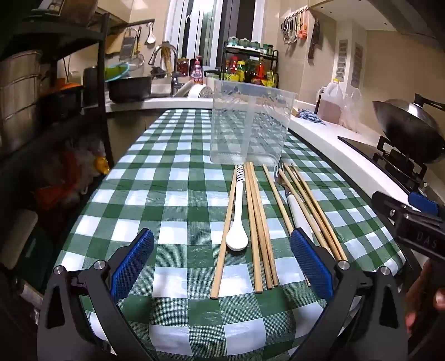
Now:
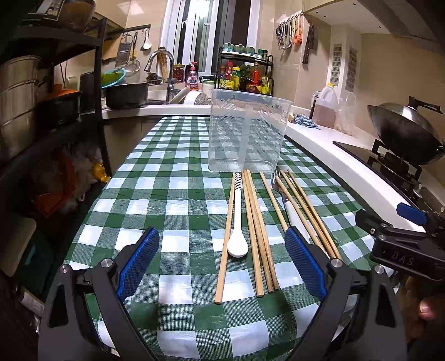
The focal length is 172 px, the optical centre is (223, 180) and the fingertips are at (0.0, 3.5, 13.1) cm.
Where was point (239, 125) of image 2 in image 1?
[241, 118]
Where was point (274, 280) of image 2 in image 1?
[274, 276]
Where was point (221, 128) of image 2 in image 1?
[224, 121]
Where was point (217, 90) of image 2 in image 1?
[220, 81]
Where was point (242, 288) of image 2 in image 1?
[240, 284]
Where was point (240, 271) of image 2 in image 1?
[238, 266]
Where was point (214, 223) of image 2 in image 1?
[214, 215]
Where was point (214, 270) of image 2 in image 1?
[211, 264]
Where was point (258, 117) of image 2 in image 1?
[261, 111]
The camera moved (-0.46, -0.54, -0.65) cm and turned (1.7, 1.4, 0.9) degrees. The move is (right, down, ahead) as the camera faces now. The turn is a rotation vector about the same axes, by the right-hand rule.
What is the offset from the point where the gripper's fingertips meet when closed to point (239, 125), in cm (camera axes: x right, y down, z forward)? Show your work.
Same point in image 1: (241, 118)
Lens distortion: small
With the camera's turn undone = (241, 118) rotated by (-1.7, -1.4, -0.9) degrees = (236, 124)
Disparity in x = 236 - 239 = -3 px, too small to triangulate
Estimated depth ≈ 29.1 cm
Right of the camera ≈ 2.9 cm
Down from the camera ≈ -9.7 cm
From the fingertips = (right, down, depth) - fingertips = (2.9, -9.7, 29.1) - (0.0, 3.5, 13.1) = (2.9, -13.2, 16.0) cm
If I closed now, would that point be between the fingertips? no
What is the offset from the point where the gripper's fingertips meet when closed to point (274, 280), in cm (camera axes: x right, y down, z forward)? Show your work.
Same point in image 1: (274, 276)
Lens distortion: too large to triangulate
Estimated depth ≈ 14.4 cm
Right of the camera ≈ 5.1 cm
Down from the camera ≈ 9.9 cm
From the fingertips = (right, down, depth) - fingertips = (5.1, 9.9, 14.4) - (0.0, 3.5, 13.1) = (5.1, 6.4, 1.3) cm
If I closed now, would that point be between the fingertips? no
